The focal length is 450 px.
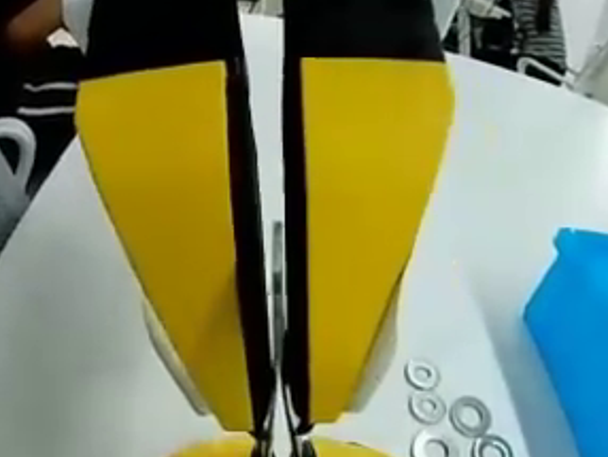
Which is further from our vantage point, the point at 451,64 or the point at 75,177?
the point at 451,64

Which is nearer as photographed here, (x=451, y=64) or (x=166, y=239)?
(x=166, y=239)

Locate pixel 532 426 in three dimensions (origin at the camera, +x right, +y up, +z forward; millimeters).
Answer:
(101, -86, 164)

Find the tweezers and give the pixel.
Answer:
[279,298]

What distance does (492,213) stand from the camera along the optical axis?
0.294 m

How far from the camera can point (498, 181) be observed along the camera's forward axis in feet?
1.096

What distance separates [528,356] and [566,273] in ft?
0.150

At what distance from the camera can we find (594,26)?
3067 mm

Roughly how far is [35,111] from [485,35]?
2219mm

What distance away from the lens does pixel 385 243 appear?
5.3 cm

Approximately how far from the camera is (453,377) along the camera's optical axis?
0.181 metres

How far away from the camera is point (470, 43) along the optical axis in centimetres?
209.5

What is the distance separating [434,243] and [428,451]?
132mm

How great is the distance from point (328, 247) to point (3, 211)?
224mm

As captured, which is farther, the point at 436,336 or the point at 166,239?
the point at 436,336

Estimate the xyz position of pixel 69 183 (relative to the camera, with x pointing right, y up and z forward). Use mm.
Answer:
(-135, 26, 233)

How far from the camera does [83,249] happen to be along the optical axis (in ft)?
0.647

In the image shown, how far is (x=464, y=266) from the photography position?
243 millimetres
